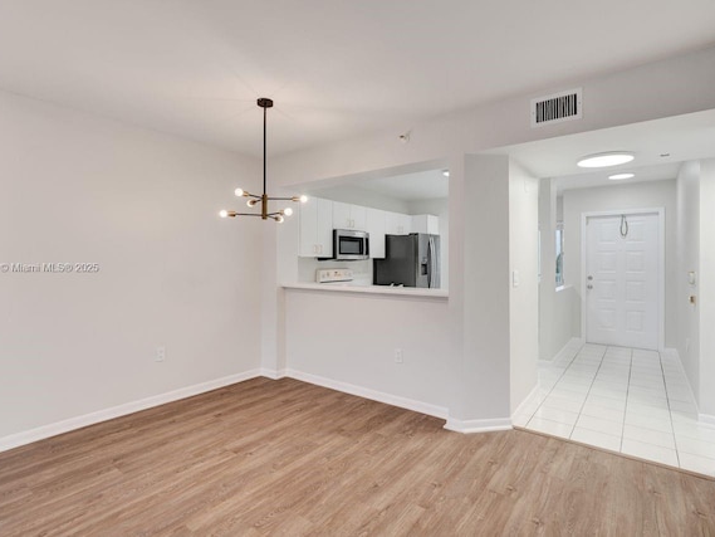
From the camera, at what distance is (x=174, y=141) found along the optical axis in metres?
3.58

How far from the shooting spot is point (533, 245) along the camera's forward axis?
3.76 meters

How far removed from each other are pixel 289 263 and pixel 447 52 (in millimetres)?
2838

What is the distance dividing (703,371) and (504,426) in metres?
1.75

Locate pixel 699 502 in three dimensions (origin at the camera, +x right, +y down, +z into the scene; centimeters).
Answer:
(187, 128, 220)

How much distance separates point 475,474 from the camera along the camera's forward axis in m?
2.45

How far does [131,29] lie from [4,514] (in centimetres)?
261

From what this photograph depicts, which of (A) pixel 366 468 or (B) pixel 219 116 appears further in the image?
(B) pixel 219 116

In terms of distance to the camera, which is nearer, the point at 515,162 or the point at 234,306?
the point at 515,162

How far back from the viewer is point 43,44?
2.08 metres

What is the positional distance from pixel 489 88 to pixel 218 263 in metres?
2.93

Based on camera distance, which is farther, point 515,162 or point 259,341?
point 259,341

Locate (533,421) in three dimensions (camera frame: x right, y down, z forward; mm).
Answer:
(1446, 1265, 3256)

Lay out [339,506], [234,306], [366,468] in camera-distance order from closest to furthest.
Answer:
[339,506]
[366,468]
[234,306]

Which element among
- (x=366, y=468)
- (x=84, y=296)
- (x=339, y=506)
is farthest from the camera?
(x=84, y=296)

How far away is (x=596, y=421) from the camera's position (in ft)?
10.7

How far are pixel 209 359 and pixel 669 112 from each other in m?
4.11

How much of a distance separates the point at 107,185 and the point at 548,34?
10.8ft

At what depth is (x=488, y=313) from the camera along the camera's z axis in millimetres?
3110

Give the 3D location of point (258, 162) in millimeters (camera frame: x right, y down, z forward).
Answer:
(-1143, -1209, 4416)

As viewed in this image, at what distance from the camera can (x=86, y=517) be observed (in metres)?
1.96

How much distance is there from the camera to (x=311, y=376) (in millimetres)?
4203

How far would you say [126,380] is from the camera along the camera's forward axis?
10.8ft
